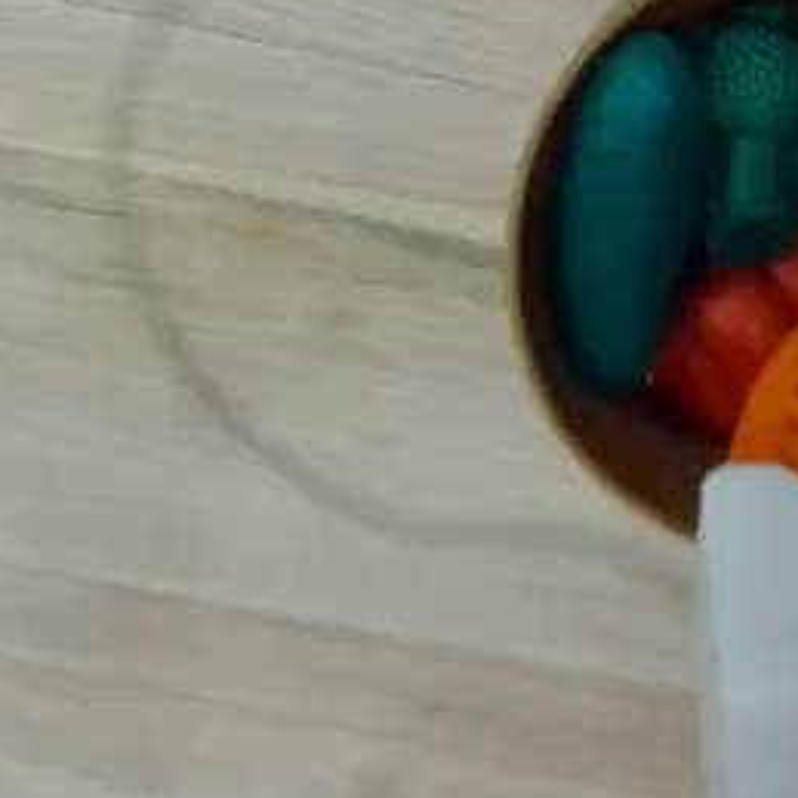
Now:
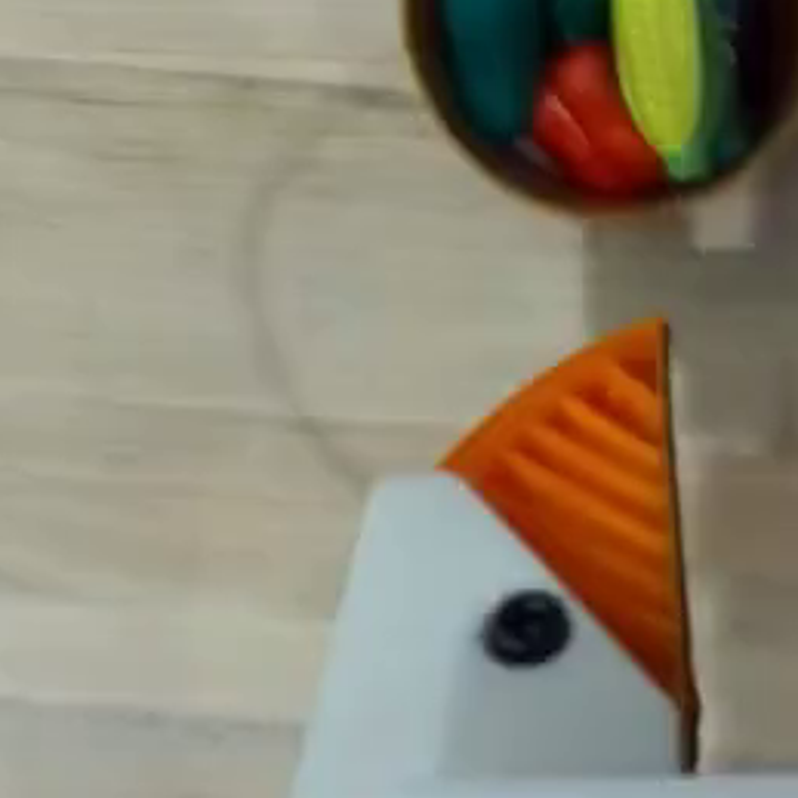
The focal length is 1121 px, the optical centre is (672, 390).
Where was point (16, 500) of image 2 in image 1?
out of view
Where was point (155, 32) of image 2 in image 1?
[155, 121]
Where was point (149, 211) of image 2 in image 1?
[128, 351]
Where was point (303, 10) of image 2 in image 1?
[351, 117]
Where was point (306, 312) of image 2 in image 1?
[316, 504]
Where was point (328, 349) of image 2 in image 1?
[339, 553]
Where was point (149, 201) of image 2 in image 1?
[129, 339]
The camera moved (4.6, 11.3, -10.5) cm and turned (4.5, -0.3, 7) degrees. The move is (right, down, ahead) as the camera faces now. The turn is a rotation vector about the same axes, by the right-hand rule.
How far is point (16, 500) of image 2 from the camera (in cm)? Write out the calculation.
In image 1: out of view, so can't triangulate
Depth by eye ≈ 47.4 cm
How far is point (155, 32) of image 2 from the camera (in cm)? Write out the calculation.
In image 1: (155, 121)
Lens distortion: small
Corrected for the turn = (155, 121) rotated by (-4.5, 0.3, -7) degrees = (146, 276)
Parallax in y = 276 − 32 = 244 px
Pixels from centre = 276 − 390 = -114 px
Depth = (focal length × move down − pixels from centre × move ahead) ÷ parallax = (1121 × 11.3 − (-114) × (-10.5)) ÷ 244 = (12667.3 − 1197) ÷ 244 = 11470.3 ÷ 244 = 47.0 cm
